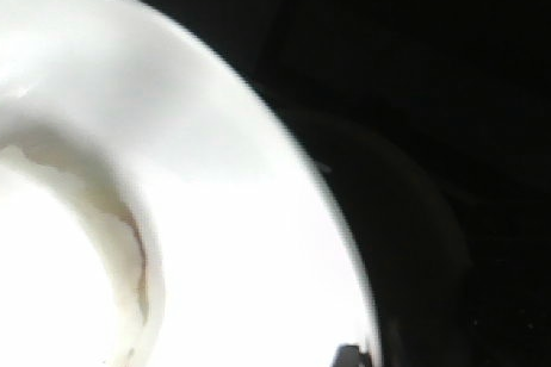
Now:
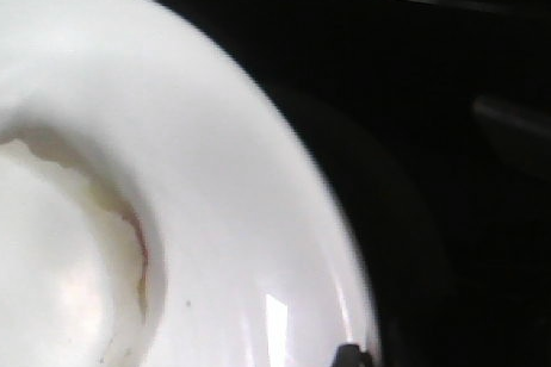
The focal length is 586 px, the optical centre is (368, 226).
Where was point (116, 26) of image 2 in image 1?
out of view
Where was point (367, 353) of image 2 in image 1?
on the gripper
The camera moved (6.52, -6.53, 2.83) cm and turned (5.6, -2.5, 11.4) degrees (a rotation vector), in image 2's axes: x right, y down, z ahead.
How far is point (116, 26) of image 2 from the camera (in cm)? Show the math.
Match in image 1: out of view, so can't triangulate
Depth by eye: about 13.1 cm
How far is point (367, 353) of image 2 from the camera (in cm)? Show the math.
Match in image 1: it moves with the camera, so can't triangulate
Depth by eye: about 10.8 cm
